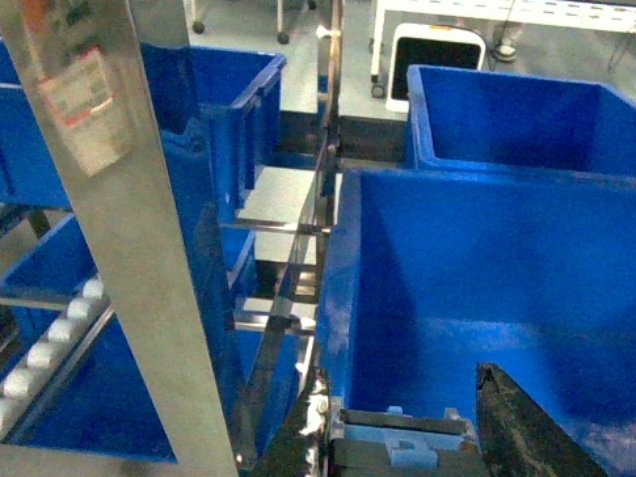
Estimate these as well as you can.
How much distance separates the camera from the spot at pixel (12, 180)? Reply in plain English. The spot at pixel (12, 180) sits 78.3 cm from the camera.
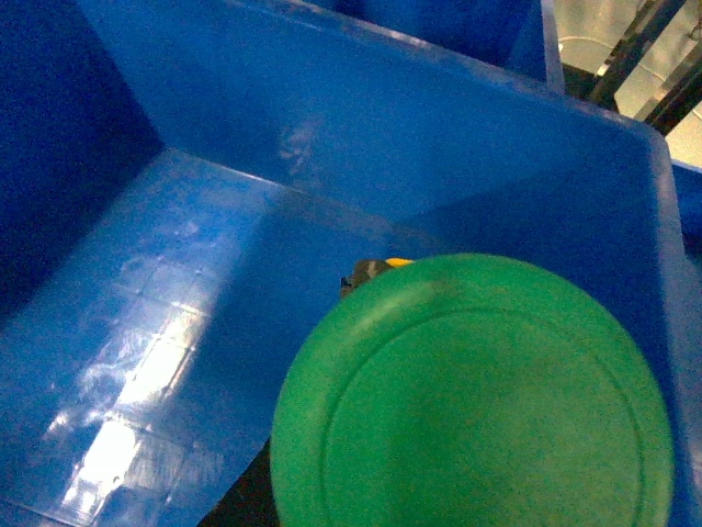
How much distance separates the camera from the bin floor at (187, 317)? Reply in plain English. The bin floor at (187, 317) sits 35.5 cm from the camera.
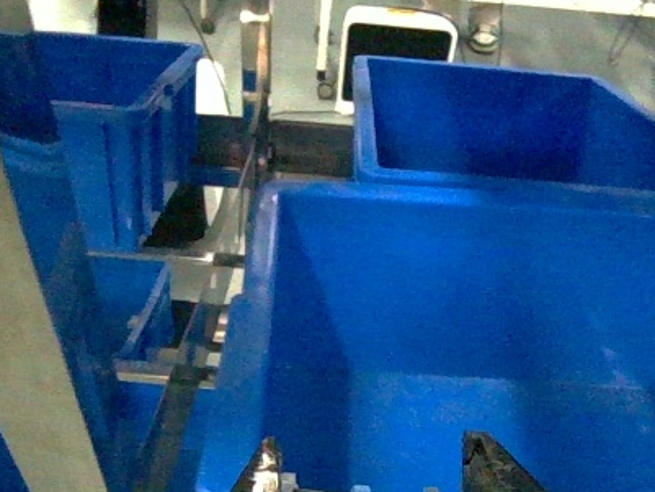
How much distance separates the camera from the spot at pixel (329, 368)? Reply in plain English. The spot at pixel (329, 368) sits 53.7 cm from the camera.
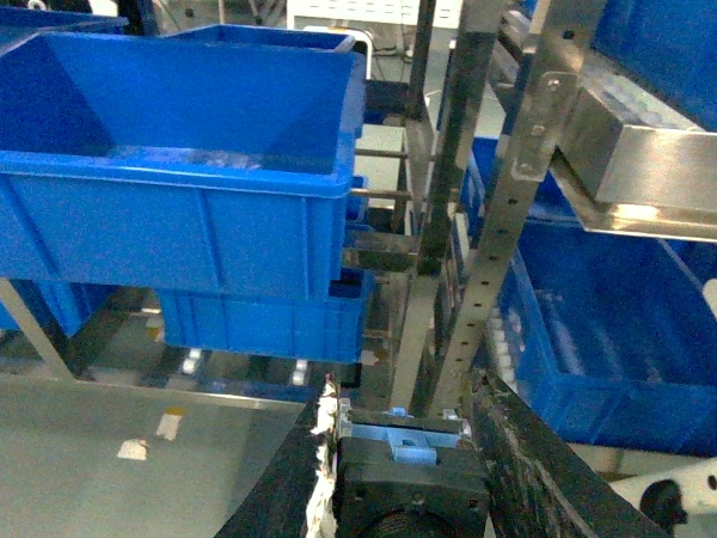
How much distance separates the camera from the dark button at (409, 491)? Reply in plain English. The dark button at (409, 491) sits 7.9 cm from the camera.
